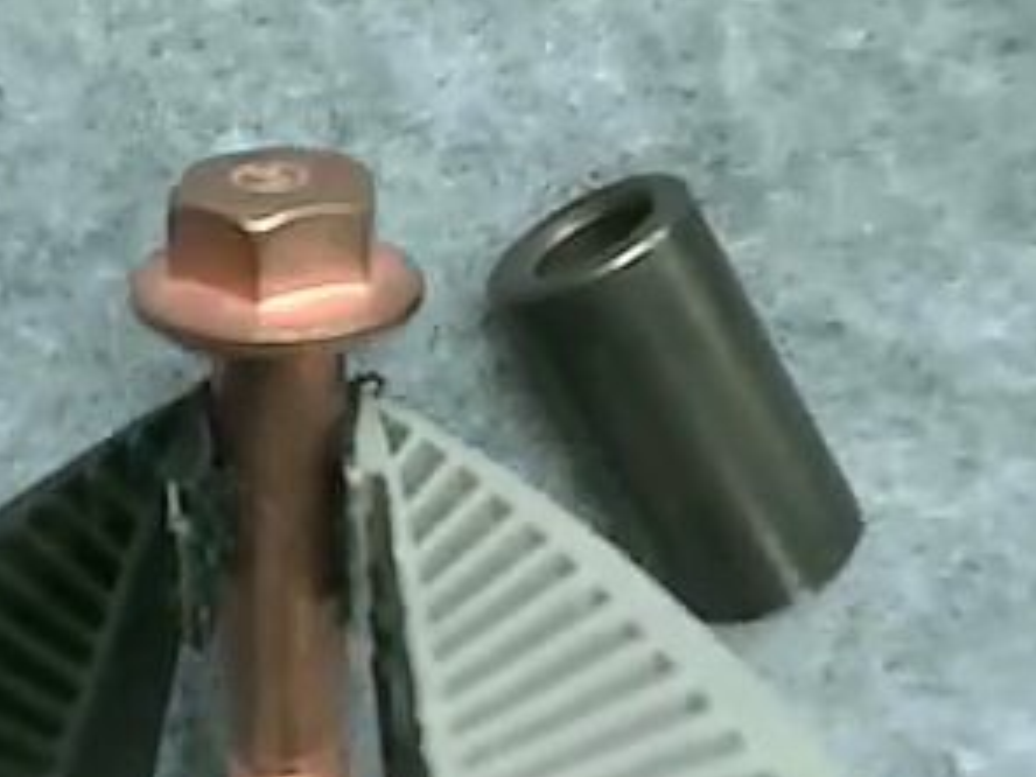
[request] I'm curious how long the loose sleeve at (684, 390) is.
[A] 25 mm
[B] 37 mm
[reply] B
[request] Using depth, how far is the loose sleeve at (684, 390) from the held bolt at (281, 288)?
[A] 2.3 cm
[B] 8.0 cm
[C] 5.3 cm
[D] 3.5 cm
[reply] D
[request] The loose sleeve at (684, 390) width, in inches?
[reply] 0.7 in.
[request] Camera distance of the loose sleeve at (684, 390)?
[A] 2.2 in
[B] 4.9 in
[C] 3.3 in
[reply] B
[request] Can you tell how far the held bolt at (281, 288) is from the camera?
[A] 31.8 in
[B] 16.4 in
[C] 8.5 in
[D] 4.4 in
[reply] D
